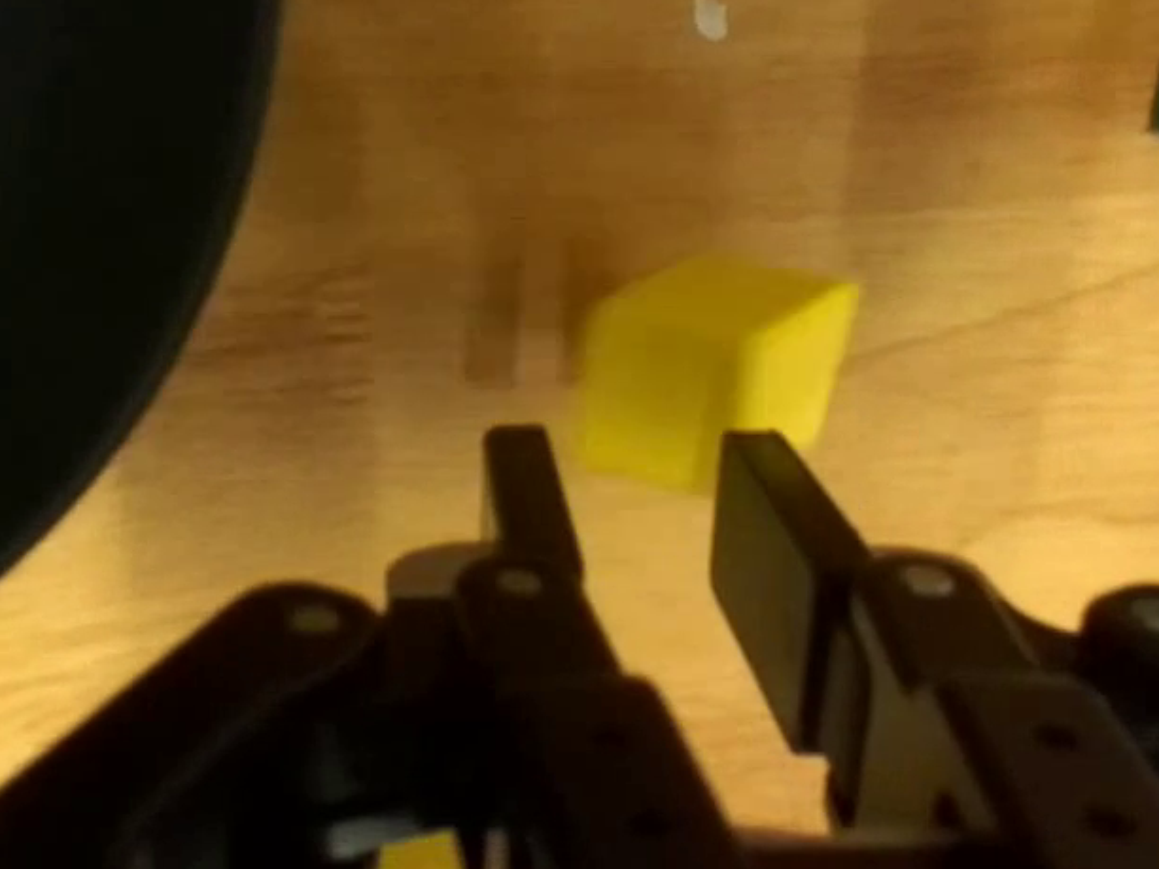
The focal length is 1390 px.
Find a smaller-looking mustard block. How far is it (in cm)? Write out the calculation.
Pixel: (719, 340)
Edges: (584, 348), (828, 399)
Span in the image = √((828 − 584)² + (399 − 348)²) = 249 px
True span ≈ 3.3 cm
Distance = focal length × true span ÷ span in the image = 1390 × 3.3 ÷ 249 = 18.4 cm
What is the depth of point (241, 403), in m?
0.198
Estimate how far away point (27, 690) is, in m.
0.215
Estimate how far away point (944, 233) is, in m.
0.200
